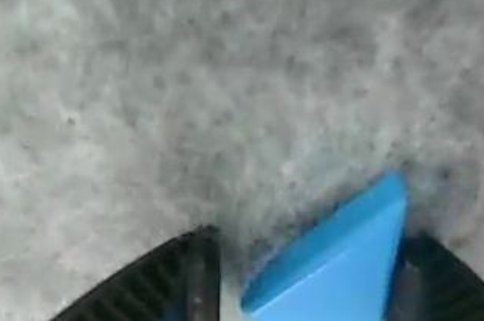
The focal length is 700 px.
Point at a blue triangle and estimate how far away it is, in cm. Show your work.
Position in the image: (333, 283)
Edges: (267, 263), (390, 286)
Size in pixels = √((390 - 267)² + (286 - 263)²) = 125 px
Real size ≈ 2.0 cm
Depth = focal length × real size / size in pixels = 700 × 2.0 / 125 = 11.2 cm
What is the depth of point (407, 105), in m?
0.100
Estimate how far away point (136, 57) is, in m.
0.096
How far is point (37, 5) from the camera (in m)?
0.093
